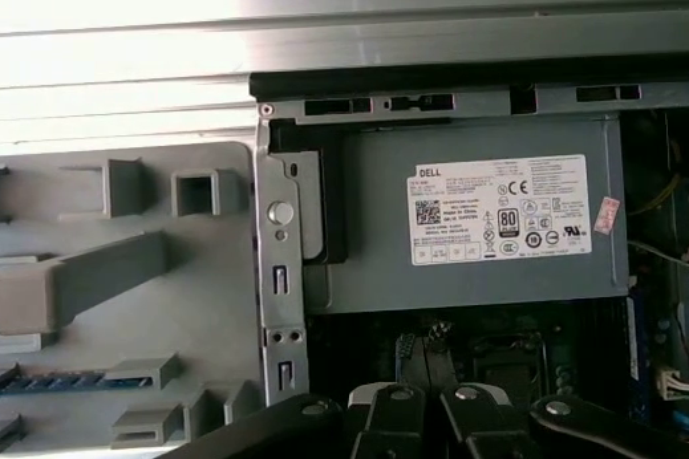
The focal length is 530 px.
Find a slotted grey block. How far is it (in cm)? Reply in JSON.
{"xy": [39, 297], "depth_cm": 23.1}
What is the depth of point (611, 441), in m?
0.085
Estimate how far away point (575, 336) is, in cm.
36.2
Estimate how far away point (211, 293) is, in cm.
37.0
